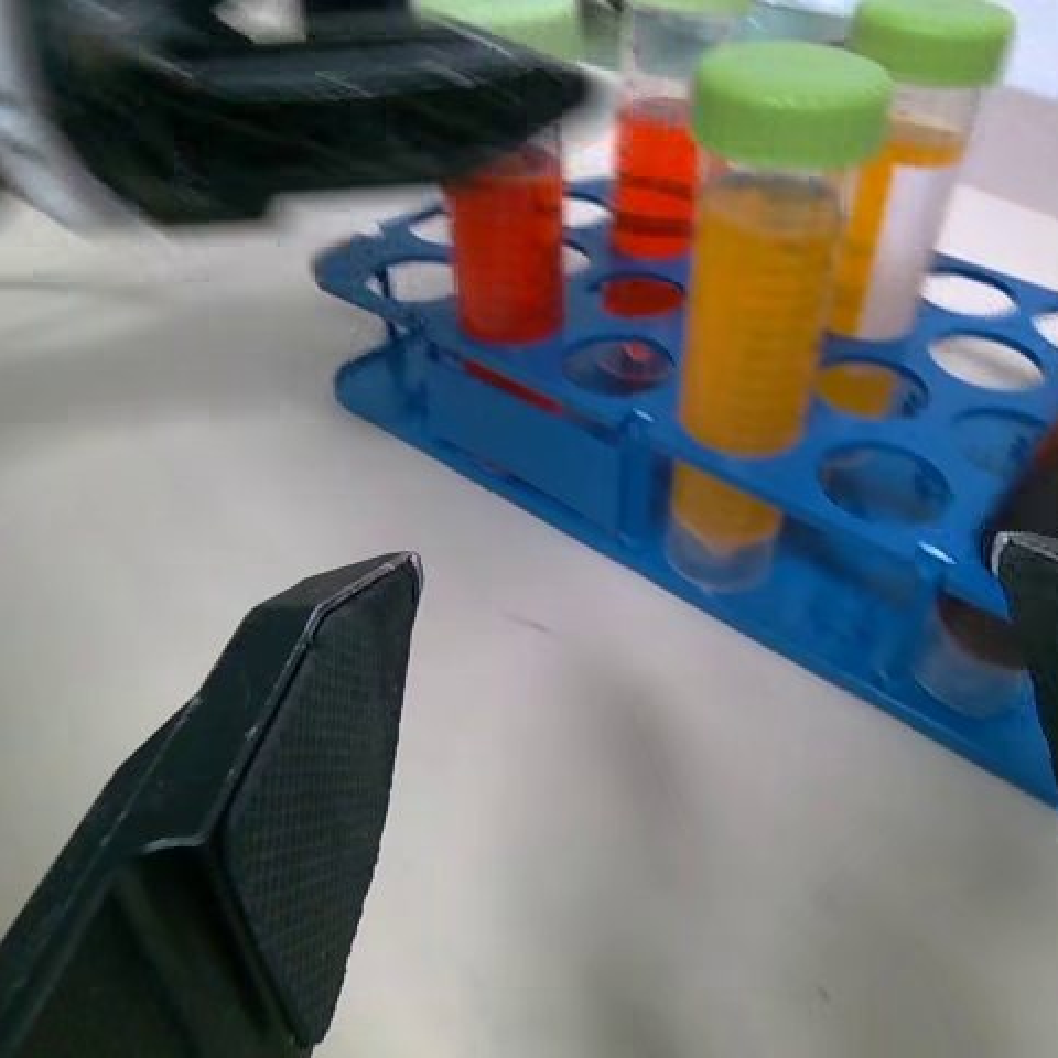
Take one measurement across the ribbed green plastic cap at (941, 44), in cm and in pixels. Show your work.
True span: about 3.5 cm
Opposite edges: (851, 44), (1008, 44)
Span in pixels = 1008 - 851 = 157 px
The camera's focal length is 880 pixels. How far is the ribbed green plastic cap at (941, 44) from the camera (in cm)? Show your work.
Distance = focal length * true span / span in pixels = 880 * 3.5 / 157 = 19.6 cm
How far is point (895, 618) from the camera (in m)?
0.206
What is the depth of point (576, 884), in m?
0.160
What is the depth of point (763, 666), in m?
0.202
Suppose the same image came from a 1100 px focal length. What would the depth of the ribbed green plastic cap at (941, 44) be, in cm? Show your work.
Distance = focal length * true span / span in pixels = 1100 * 3.5 / 157 = 24.5 cm
